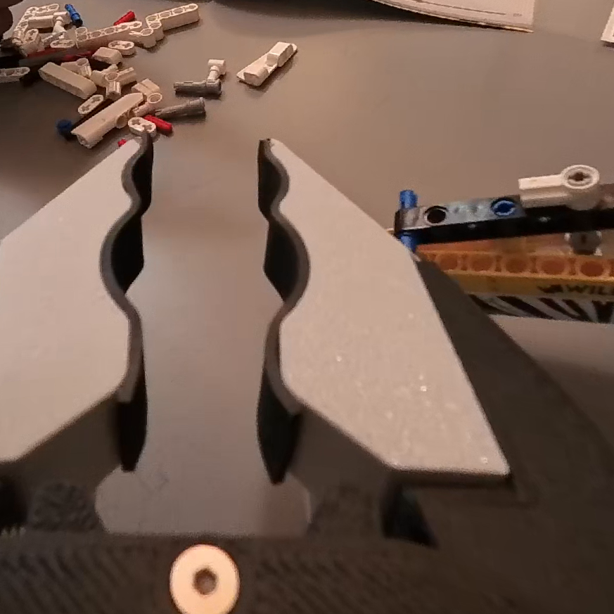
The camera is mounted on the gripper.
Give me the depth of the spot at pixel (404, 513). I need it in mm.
Somewhere near 73 millimeters.

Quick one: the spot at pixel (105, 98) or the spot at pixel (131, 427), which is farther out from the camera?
The spot at pixel (105, 98), I'd say.

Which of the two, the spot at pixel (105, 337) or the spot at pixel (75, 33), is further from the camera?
The spot at pixel (75, 33) is farther.

